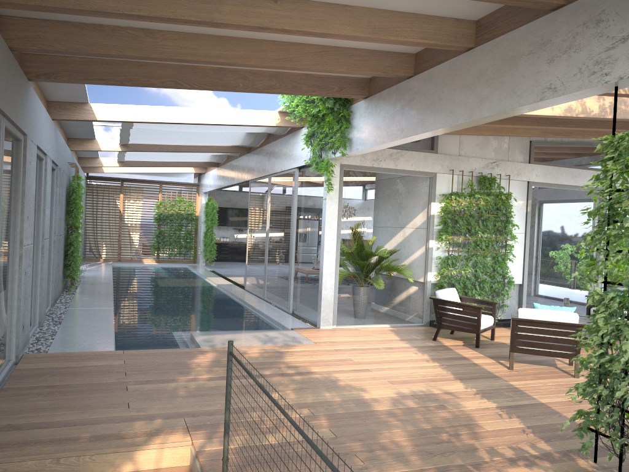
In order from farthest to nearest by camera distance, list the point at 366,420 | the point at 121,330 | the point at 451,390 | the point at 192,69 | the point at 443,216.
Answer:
1. the point at 443,216
2. the point at 121,330
3. the point at 192,69
4. the point at 451,390
5. the point at 366,420

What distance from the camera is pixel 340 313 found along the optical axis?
889 centimetres

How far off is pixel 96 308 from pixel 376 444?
7.12 meters

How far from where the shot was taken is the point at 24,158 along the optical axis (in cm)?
592

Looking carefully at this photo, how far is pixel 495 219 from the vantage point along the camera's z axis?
9723mm

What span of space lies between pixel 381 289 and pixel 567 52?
5561 mm

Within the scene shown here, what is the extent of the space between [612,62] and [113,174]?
19.0 metres

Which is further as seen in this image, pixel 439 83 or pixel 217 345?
pixel 217 345

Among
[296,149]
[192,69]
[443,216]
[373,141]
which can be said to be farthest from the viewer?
[296,149]

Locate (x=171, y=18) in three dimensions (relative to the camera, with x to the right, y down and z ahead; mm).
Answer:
(-1120, -1703, 4273)

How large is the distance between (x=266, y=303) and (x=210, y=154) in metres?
5.40

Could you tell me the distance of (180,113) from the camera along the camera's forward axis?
910cm

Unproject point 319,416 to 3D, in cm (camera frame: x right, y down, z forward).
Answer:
(4, 154, 466)

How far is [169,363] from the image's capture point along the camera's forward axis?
20.2ft

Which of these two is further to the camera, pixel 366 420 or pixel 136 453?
pixel 366 420

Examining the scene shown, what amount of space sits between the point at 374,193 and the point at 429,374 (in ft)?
11.9

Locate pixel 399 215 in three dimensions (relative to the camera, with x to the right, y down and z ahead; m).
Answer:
(1.44, -0.35, 9.21)

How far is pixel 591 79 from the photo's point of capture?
12.9 feet

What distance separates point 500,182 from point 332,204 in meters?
3.36

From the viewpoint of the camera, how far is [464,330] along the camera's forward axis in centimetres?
790

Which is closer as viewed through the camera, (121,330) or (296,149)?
(121,330)

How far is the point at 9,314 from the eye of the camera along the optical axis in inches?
226

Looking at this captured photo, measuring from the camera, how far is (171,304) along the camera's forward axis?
435 inches
